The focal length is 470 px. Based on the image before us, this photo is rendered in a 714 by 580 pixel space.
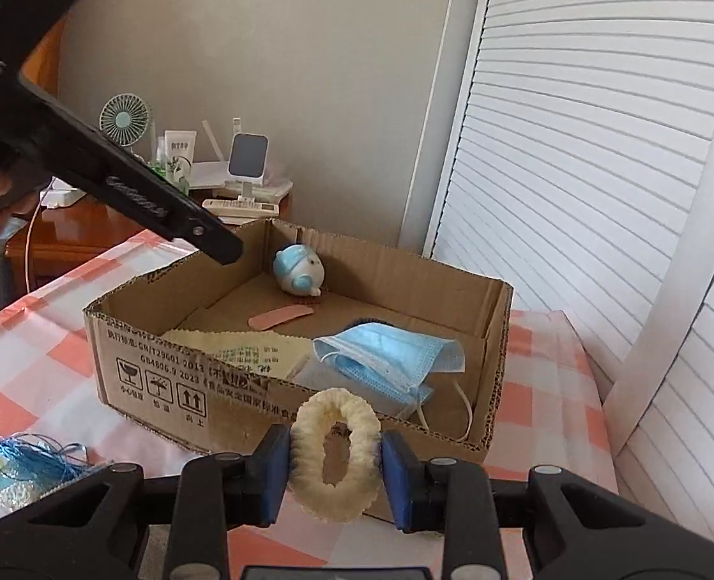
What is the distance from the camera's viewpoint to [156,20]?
0.855 meters

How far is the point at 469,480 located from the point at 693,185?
42.7cm

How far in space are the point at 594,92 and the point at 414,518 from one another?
60.4cm

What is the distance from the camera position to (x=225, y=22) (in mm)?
886

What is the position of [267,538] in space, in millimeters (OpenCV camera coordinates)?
(-49, 137, 236)

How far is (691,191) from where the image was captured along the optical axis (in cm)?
36.3

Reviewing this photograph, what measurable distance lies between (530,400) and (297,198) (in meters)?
0.828

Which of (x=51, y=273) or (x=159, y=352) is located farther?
(x=51, y=273)

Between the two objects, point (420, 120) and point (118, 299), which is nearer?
point (118, 299)

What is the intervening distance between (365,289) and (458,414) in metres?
0.180

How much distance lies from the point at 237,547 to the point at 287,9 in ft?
3.294

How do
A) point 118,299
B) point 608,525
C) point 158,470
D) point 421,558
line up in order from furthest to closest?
point 118,299 → point 158,470 → point 421,558 → point 608,525

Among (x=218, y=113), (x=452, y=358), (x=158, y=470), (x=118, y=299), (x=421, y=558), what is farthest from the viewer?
(x=218, y=113)

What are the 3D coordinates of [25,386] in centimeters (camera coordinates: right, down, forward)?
(-25.6, 7.0, 29.8)

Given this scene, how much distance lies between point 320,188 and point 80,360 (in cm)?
82.0

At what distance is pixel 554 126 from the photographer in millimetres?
621

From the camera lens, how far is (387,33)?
941 millimetres

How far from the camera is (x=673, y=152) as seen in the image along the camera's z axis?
1.268ft

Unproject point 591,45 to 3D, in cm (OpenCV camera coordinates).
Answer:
(31.2, -33.1, 52.0)

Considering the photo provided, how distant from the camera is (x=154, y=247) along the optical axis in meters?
0.543

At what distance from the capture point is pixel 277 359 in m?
0.354

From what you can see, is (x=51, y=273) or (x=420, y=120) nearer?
(x=51, y=273)

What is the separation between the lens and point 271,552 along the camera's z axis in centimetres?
22.9
